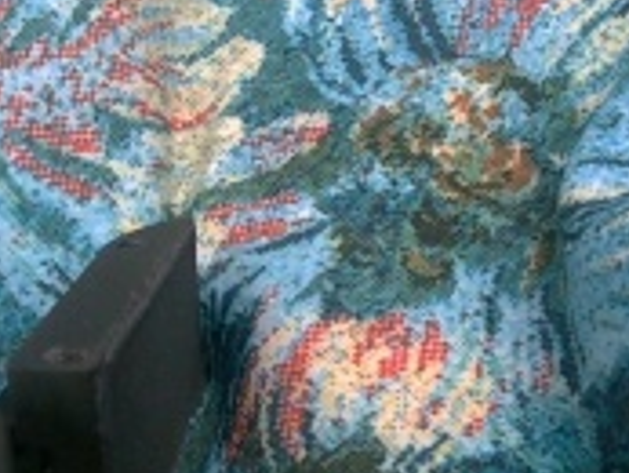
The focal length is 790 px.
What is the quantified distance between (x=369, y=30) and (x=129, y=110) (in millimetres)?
41

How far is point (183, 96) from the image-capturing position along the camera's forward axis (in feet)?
0.432

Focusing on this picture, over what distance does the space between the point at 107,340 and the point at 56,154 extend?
6.6cm

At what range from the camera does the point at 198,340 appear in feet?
0.299

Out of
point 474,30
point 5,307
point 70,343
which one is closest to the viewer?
point 70,343

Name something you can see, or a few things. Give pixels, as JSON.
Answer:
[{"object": "cloth", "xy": [463, 70]}]

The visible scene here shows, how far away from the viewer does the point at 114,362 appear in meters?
0.068

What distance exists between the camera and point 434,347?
8.9cm

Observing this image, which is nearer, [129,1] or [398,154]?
[398,154]

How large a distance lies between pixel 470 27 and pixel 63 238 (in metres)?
0.069

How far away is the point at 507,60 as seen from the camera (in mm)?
121

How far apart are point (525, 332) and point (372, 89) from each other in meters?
0.053

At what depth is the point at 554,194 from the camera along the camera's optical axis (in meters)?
0.094

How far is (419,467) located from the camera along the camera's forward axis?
8.3 cm

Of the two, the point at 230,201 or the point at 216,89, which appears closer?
the point at 230,201

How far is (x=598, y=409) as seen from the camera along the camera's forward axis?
0.079m

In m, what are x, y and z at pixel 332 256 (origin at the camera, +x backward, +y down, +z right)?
(-0.110, 0.003, 0.003)

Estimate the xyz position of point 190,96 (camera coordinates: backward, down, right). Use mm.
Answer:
(-131, -23, -20)
